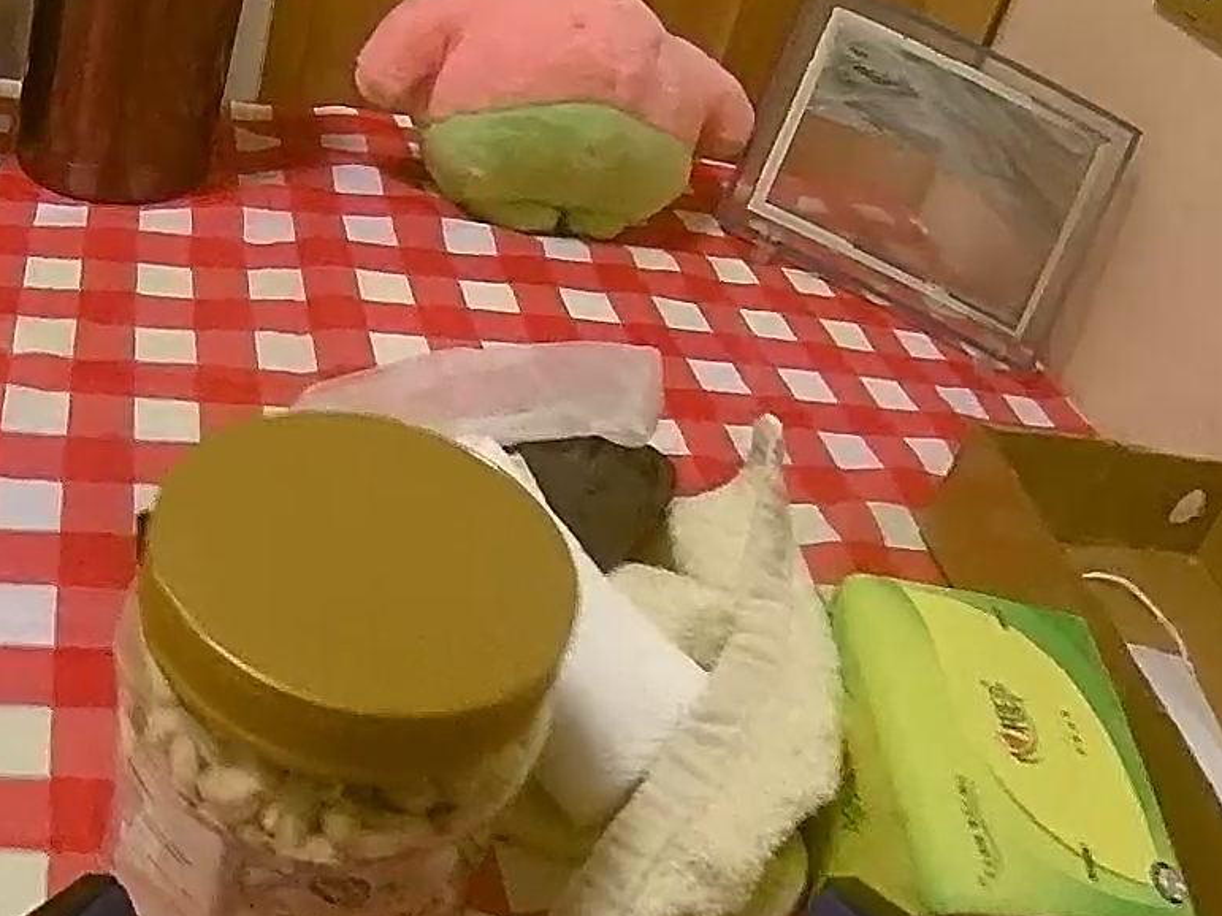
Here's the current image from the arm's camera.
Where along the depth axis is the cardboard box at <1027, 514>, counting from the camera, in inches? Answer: Roughly 17.9 inches from the viewpoint.
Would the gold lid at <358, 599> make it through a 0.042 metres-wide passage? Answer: No.
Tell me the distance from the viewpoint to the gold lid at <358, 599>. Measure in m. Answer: The depth is 0.237 metres.
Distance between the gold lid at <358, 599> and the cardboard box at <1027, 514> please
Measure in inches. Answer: approx 13.2 inches
